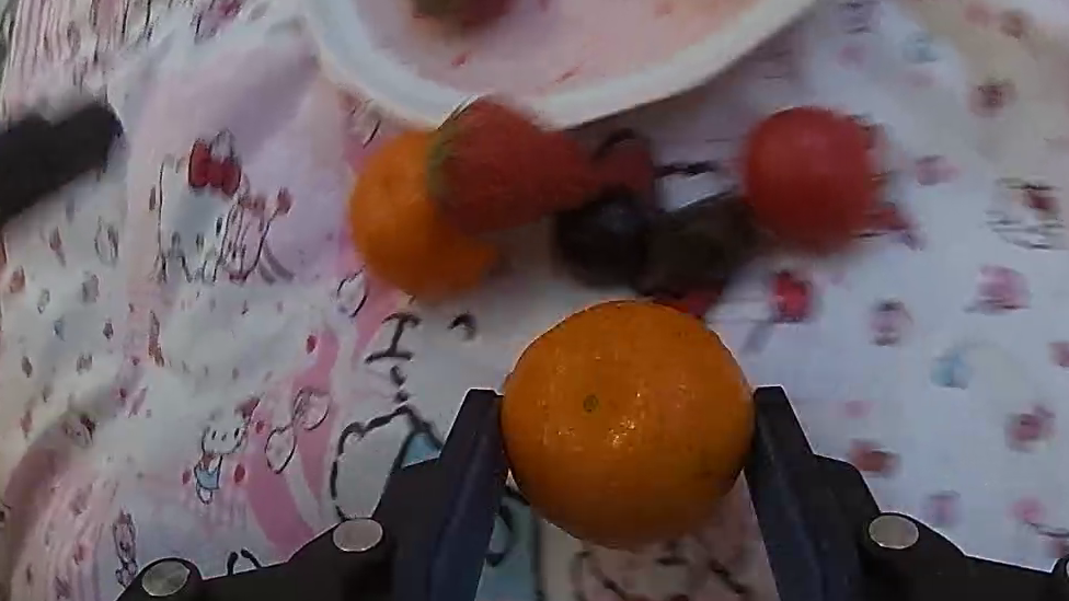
Which way, left or right, would the strawberry at (501, 164) travel in the picture if someone kicked it straight away from the red fruit at (812, 175)?
A) right B) left
-> B
With x growing to the right, is centre_x minus the red fruit at (812, 175)'s x greater than zero?
A) no B) yes
-> A
